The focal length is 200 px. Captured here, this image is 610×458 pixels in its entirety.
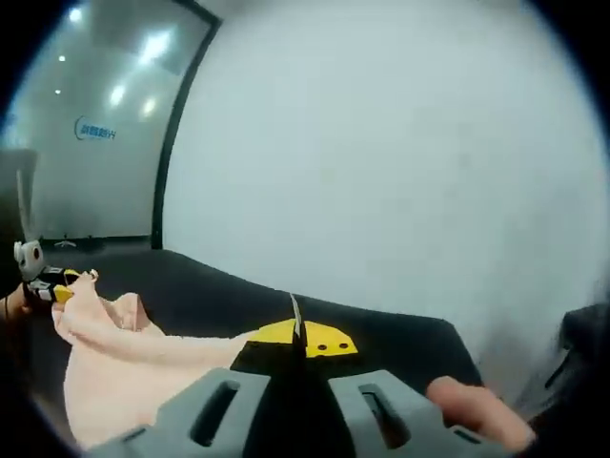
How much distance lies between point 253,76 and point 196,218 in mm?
630

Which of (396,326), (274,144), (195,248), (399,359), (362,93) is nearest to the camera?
(399,359)

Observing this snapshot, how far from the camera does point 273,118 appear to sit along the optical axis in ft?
1.932

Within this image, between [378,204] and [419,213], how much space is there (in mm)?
107

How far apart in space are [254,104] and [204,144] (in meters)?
0.283

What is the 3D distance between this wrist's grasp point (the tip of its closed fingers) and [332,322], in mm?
329

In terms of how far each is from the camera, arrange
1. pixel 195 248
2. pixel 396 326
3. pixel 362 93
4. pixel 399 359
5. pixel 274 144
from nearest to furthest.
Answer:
1. pixel 399 359
2. pixel 396 326
3. pixel 362 93
4. pixel 274 144
5. pixel 195 248

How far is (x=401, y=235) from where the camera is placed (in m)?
0.455

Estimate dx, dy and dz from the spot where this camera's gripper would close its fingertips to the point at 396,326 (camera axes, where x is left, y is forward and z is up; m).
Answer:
(-0.202, 0.263, -0.172)

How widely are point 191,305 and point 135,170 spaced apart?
84.1 centimetres

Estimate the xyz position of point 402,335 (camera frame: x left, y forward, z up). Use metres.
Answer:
(-0.214, 0.352, -0.230)

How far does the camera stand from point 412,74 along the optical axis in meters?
0.389

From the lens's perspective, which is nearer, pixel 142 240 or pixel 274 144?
pixel 274 144

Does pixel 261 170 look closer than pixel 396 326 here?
No

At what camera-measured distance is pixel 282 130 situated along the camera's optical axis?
22.64 inches

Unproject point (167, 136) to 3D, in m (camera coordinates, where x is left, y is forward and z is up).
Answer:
(0.752, 0.839, 0.505)

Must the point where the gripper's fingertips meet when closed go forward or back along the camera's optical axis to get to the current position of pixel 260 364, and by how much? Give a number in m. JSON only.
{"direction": "back", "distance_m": 0.063}

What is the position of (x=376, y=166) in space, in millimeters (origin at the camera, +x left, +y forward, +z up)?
(-185, 469, 157)

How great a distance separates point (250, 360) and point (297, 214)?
51.0cm

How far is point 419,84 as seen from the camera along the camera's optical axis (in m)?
0.385

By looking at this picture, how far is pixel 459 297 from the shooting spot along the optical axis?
38.9 centimetres

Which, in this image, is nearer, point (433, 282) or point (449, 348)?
point (449, 348)

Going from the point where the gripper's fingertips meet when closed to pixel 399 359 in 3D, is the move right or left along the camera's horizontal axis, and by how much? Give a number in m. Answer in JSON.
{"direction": "right", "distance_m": 0.159}

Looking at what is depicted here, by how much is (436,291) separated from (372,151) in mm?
400

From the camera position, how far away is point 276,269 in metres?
0.605

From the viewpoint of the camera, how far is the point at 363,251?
0.497m

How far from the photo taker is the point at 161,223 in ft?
2.897
